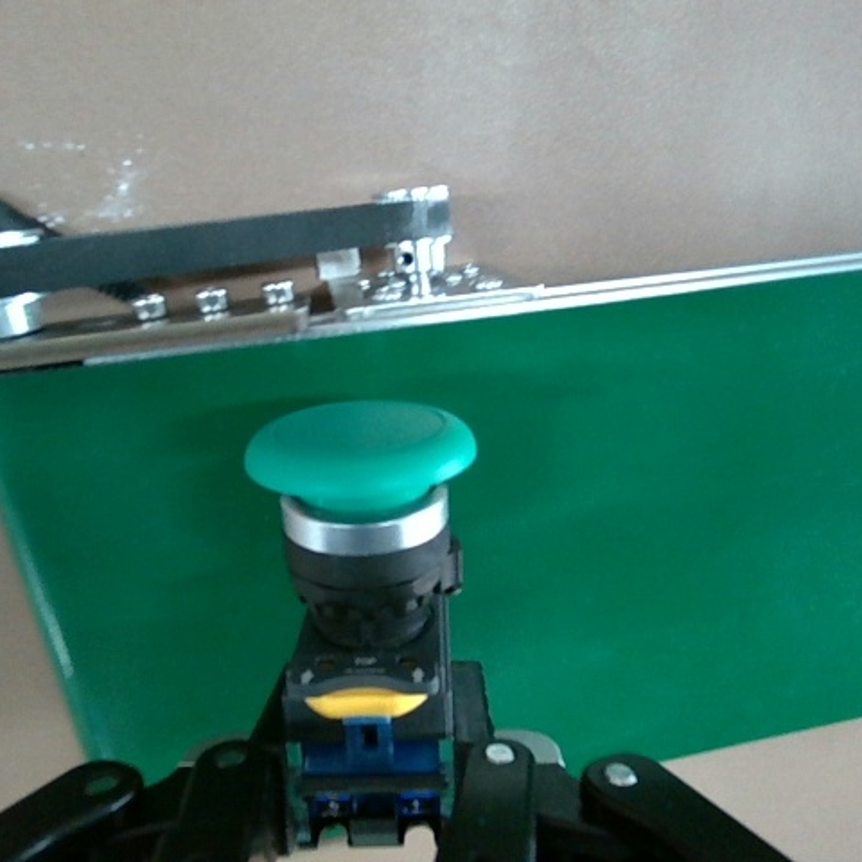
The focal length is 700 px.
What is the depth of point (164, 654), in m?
0.177
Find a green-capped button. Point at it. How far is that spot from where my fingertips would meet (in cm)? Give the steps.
Where the fingertips would meet: pixel (383, 702), depth ≈ 16.4 cm
Green-capped button: pixel (356, 458), depth ≈ 11.3 cm
Forward = object depth - fingertip depth = 11.3 - 16.4 = -5.1 cm
Right of the fingertips ≈ -0.1 cm
Down from the fingertips ≈ -5.9 cm
Straight-line distance = sqrt(forward^2 + right^2 + down^2) = sqrt((-5.1)^2 + (-0.1)^2 + (-5.9)^2) = 7.8 cm
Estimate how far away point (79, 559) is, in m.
0.165
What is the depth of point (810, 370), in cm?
18.2
